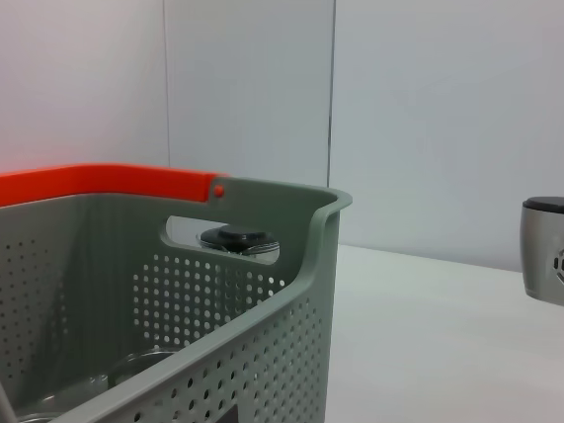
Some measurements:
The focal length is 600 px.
I'd like the distance from the camera to the bin near (270, 306). Answer in centimetres.
29.5 centimetres
For this image, determine the depth of the spot at (129, 182). Answer in centimetres.
49.4 centimetres
Estimate the camera's range to the spot at (228, 142). Answer in centimetres.
97.5 centimetres
Which is at less depth: the spot at (293, 307) or the spot at (475, 158)?
The spot at (293, 307)
Estimate the camera's range to the spot at (461, 192). Answer in centimetres.
87.5 centimetres
Let me know the depth of the spot at (318, 388). Answer in centimetres.
38.6 centimetres
Work out how far the spot at (264, 226) is from the camera's viewpoint. Answer in centimetres.
44.6 centimetres
